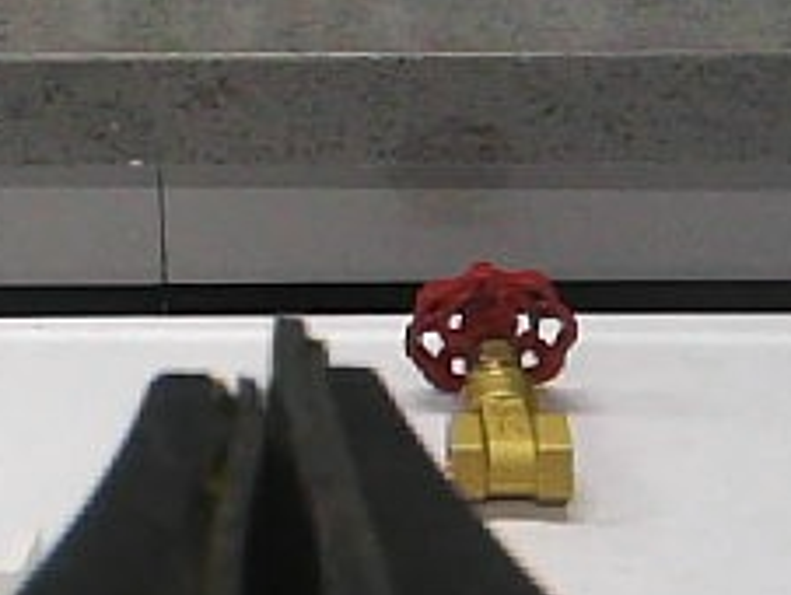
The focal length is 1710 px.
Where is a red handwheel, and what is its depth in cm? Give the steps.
Location: (477, 306)
Opposite edges: (408, 333), (572, 314)
Span in the image = sqrt((572 - 408)^2 + (333 - 314)^2) = 165 px
Physical span ≈ 5.0 cm
Depth = focal length * physical span / span in the image = 1710 * 5.0 / 165 = 51.8 cm
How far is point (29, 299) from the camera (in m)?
0.61
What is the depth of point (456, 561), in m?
0.09
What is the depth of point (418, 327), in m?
0.53
